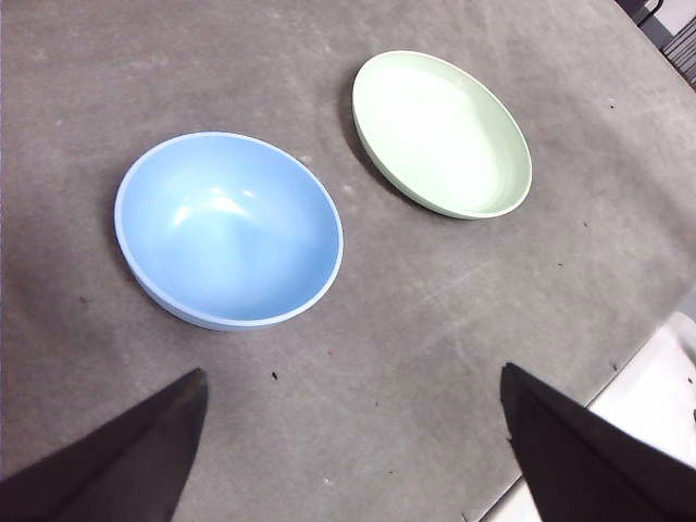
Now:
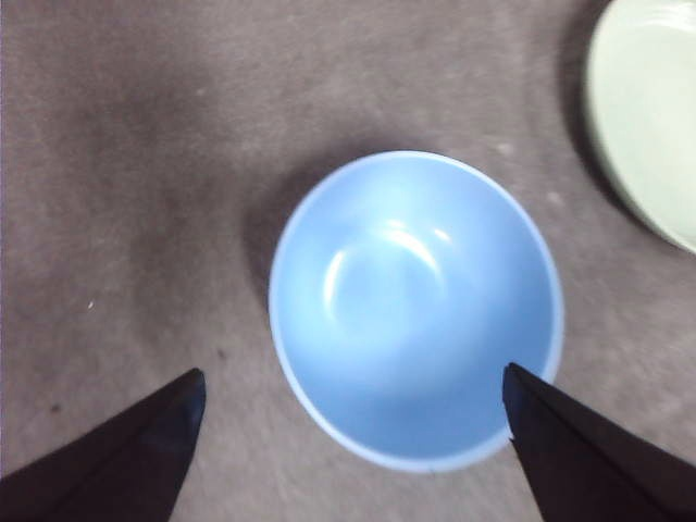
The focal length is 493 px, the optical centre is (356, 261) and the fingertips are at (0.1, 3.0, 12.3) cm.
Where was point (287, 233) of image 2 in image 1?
[122, 185]
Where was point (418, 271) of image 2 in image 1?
[238, 225]
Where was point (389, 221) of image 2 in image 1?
[211, 189]
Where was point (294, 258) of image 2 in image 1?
[133, 208]
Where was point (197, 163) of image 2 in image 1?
[57, 168]
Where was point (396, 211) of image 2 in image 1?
[213, 178]
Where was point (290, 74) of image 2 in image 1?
[131, 111]
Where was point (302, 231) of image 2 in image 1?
[138, 183]
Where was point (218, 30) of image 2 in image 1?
[71, 85]
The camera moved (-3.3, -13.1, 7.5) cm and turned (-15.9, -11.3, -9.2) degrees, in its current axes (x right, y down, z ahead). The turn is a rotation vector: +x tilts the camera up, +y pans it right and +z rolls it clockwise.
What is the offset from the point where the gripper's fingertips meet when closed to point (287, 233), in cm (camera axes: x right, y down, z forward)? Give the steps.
Same point in image 1: (122, 185)
Lens distortion: small
Without the rotation = (122, 185) rotated by (15.9, 11.3, 9.2) degrees = (243, 15)
Shift in y = 15 - 233 = -218 px
Pixels from centre = 15 - 261 = -246 px
Depth = (focal length * move down - pixels from centre * move ahead) / shift = (493 * (-13.1) - (-246) * 7.5) / (-218) = (-6458.3 - (-1845)) / (-218) = -4613.3 / (-218) = 21.2 cm
Right of the camera = (x - centre x) * depth / focal length = (287 - 356) * 21.2 / 493 = -3.0 cm
Down from the camera = (y - centre y) * depth / focal length = (233 - 261) * 21.2 / 493 = -1.2 cm
From the fingertips = (right, down, depth) - fingertips = (-3.0, -1.2, 21.2) - (0.1, 3.0, 12.3) = (-3.1, -4.2, 8.9) cm
If I closed now, would that point be between the fingertips? no
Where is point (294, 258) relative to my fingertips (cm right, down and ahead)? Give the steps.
Same point in image 1: (133, 208)
Lens distortion: small
Without the rotation = (133, 208) rotated by (15.9, 11.3, 9.2) degrees = (252, 41)
Shift in y = 41 - 258 = -217 px
Pixels from centre = 41 - 261 = -220 px
Depth = (focal length * move down - pixels from centre * move ahead) / shift = (493 * (-13.1) - (-220) * 7.5) / (-217) = (-6458.3 - (-1650)) / (-217) = -4808.3 / (-217) = 22.2 cm
Right of the camera = (x - centre x) * depth / focal length = (294 - 356) * 22.2 / 493 = -2.8 cm
Down from the camera = (y - centre y) * depth / focal length = (258 - 261) * 22.2 / 493 = -0.1 cm
From the fingertips = (right, down, depth) - fingertips = (-2.8, -0.1, 22.2) - (0.1, 3.0, 12.3) = (-2.9, -3.1, 9.9) cm
If I closed now, would that point be between the fingertips? no
